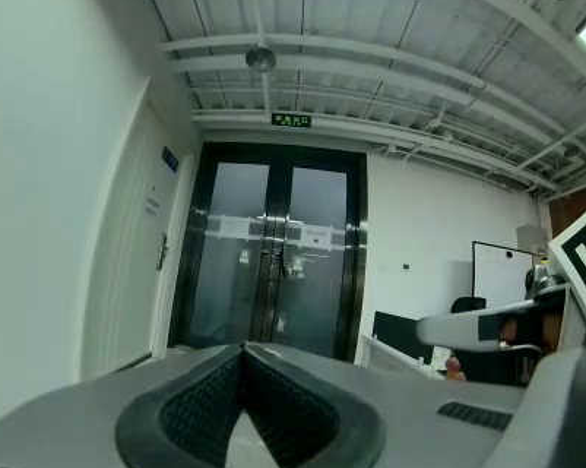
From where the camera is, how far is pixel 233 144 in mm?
2371

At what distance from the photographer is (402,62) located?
1.460 m

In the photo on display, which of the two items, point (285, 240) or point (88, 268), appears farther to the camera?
point (285, 240)

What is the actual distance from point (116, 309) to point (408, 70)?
9.282 feet

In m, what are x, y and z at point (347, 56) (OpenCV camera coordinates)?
(0.480, -1.352, 1.479)

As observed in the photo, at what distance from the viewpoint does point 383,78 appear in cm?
150.4

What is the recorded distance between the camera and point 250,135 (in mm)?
2407

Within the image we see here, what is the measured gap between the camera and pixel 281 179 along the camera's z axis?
2.422 metres

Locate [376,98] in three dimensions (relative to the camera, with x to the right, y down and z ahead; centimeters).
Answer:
(81.6, -123.5, 189.7)

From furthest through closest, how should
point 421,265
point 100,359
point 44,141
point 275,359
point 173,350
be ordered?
point 421,265
point 173,350
point 100,359
point 44,141
point 275,359

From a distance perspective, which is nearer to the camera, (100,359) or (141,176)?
(100,359)

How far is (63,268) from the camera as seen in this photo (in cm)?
66.8

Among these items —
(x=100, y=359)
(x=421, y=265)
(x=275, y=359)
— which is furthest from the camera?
(x=421, y=265)

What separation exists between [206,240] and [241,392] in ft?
7.663

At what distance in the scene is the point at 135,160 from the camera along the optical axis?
1204 millimetres

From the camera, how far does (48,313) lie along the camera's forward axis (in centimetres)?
57.1

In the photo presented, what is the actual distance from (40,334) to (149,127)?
1488mm

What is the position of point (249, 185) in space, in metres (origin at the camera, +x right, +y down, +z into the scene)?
(-0.477, -0.554, 2.409)

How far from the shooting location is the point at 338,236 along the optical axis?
2.361 m

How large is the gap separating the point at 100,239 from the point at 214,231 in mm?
1391

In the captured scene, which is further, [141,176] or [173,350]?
[173,350]

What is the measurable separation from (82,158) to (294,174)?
2.027m

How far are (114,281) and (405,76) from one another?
2.547 metres
